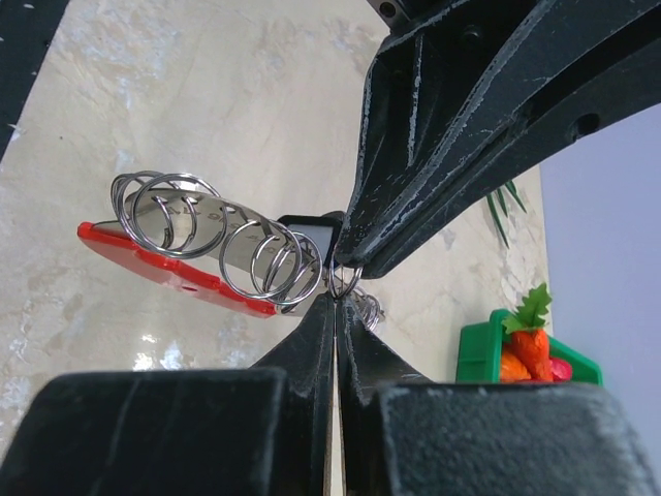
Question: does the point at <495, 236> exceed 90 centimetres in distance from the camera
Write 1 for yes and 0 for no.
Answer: 0

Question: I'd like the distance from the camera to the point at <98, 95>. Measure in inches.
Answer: about 12.7 inches

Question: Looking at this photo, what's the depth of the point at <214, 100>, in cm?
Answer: about 38.0 centimetres

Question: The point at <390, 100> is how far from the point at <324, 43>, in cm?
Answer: about 38.9 centimetres

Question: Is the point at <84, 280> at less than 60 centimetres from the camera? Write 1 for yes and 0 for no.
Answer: 1

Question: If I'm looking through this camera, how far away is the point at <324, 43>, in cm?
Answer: about 48.3 centimetres

